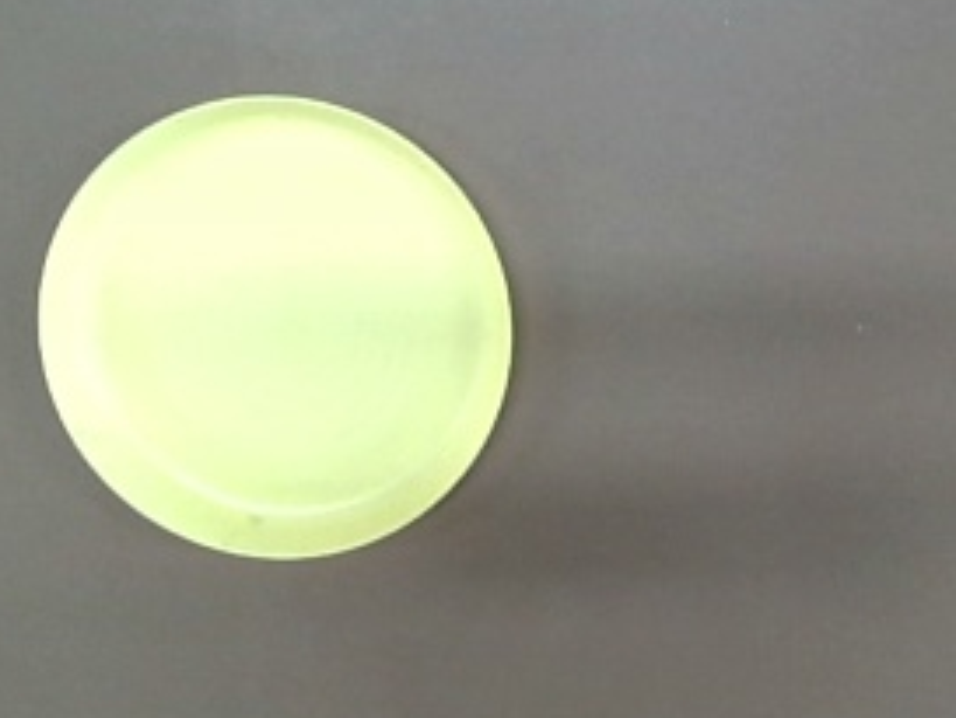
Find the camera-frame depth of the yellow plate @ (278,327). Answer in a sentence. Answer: The depth is 55 cm.
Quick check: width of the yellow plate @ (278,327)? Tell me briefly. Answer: Something like 19 cm.
